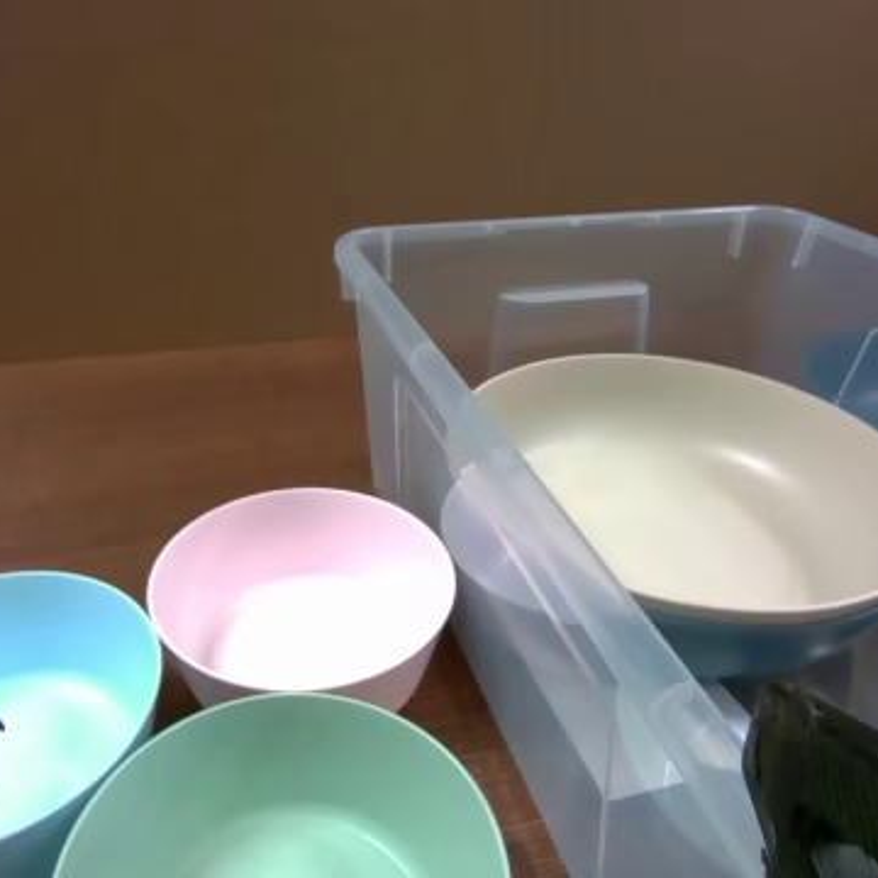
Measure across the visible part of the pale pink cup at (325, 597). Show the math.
Real span: about 11.7 cm
Edges: (150, 593), (452, 601)
Span in the image = sqrt((452 - 150)^2 + (601 - 593)^2) = 302 px
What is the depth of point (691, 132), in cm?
60.2
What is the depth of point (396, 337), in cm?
30.0
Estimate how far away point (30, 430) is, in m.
0.501
